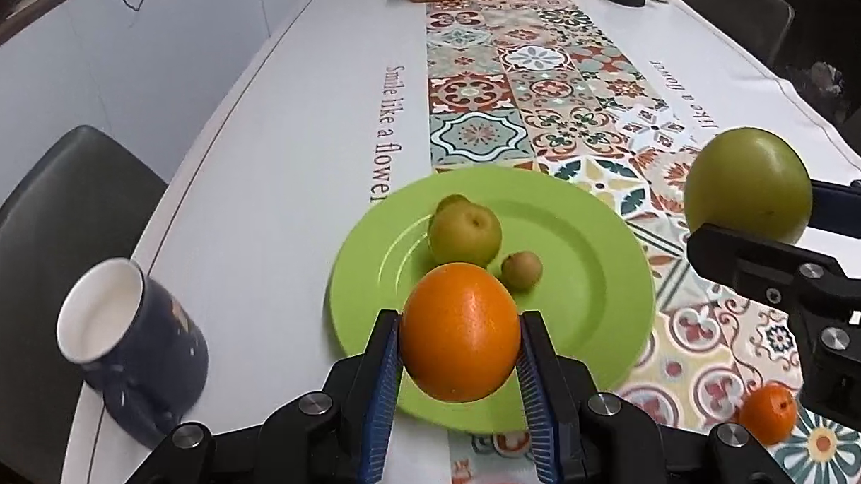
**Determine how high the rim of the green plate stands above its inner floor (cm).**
approx. 1.6cm

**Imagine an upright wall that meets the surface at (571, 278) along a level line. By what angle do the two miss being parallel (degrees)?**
approx. 88 deg

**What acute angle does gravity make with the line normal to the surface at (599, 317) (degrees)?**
approx. 24 deg

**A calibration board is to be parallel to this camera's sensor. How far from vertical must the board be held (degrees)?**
approx. 48 deg

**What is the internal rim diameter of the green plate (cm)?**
approx. 19.7cm

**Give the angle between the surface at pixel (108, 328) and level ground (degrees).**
approx. 11 deg

